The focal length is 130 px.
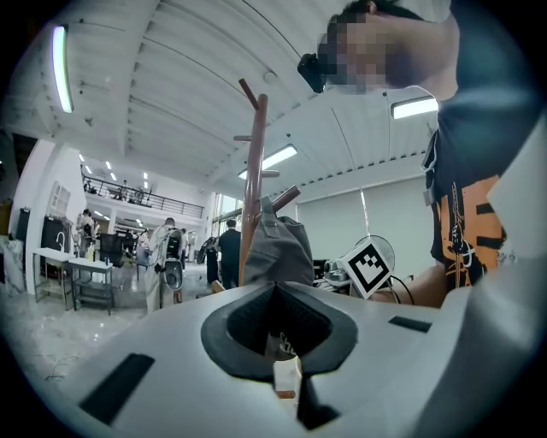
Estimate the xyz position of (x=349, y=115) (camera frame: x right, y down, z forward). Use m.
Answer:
(0.990, -1.344, 1.271)

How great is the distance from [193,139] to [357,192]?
3.362 meters

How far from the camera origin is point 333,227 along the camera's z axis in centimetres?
289.3

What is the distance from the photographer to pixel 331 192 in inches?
112.16

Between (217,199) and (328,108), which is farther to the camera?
(217,199)

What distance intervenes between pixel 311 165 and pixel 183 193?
5.762m

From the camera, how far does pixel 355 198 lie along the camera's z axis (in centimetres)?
260.9

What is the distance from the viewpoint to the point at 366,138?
1592 mm

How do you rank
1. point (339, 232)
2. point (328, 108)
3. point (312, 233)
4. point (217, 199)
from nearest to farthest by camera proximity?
point (328, 108), point (339, 232), point (312, 233), point (217, 199)

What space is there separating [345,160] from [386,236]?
1773 mm

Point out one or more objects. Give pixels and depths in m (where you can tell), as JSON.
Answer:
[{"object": "pole", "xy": [254, 172], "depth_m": 0.260}, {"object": "cap", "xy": [278, 249]}]

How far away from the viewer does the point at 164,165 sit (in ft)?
6.899

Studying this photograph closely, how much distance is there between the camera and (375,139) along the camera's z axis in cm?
155.9

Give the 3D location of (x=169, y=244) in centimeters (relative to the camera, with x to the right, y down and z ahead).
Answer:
(-148.4, 37.4, 152.6)

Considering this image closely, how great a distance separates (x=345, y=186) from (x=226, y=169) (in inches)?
100.49

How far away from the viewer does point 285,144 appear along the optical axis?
191.3 cm

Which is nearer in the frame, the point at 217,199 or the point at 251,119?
the point at 251,119

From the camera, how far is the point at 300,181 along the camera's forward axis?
3.090m
